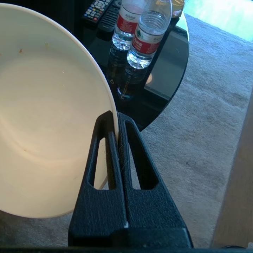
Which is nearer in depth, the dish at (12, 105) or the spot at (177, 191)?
The dish at (12, 105) is nearer the lens.
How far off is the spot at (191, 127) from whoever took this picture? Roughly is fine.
110 centimetres, roughly.
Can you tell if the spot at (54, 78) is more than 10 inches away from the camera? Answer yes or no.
No.
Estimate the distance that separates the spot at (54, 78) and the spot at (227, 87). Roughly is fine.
Roughly 125 centimetres.
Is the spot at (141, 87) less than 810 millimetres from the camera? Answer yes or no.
Yes.
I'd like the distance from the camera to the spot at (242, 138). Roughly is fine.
114 centimetres, roughly.
